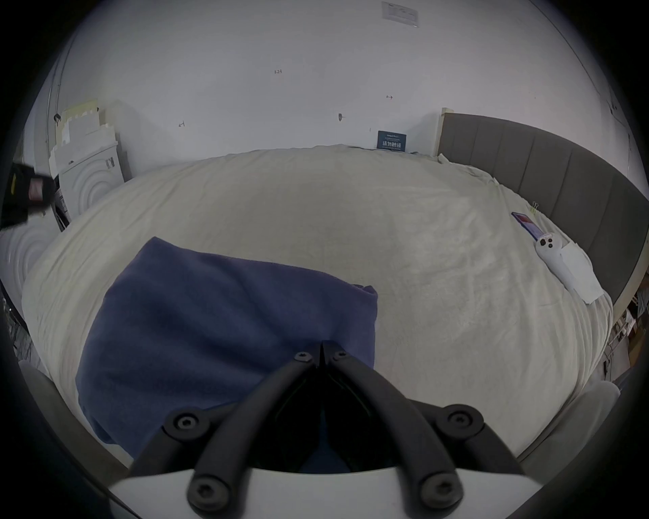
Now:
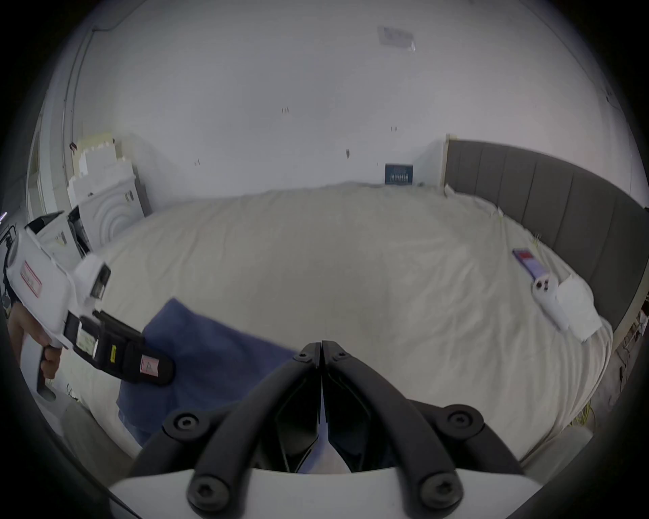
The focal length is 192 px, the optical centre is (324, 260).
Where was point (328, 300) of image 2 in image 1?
[324, 228]
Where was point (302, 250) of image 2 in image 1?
[292, 188]
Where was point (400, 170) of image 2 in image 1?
[393, 138]
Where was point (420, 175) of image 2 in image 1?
[413, 145]
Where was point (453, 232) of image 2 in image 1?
[452, 187]
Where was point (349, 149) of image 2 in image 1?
[341, 113]
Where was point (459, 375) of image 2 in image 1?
[486, 312]
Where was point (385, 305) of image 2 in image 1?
[391, 235]
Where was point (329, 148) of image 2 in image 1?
[321, 110]
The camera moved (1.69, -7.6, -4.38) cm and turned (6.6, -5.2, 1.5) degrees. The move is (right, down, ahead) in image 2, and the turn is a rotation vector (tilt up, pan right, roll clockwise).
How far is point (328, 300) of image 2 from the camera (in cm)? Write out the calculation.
In image 1: (324, 228)
Lens distortion: small
With the camera's turn undone = (324, 228) rotated by (-6.6, 5.2, -1.5) degrees = (341, 250)
Disparity in y = 250 − 300 = -50 px
Pixels from centre = 250 − 260 = -10 px
Depth = (focal length × move down − pixels from centre × move ahead) / disparity = (192 × (-7.6) − (-10) × (-4.38)) / (-50) = (-1459.2 − 43.8) / (-50) = -1503 / (-50) = 30.1 cm
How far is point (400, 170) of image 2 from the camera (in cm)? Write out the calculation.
In image 1: (393, 138)
Lens distortion: too large to triangulate
Estimated depth ≈ 101.2 cm
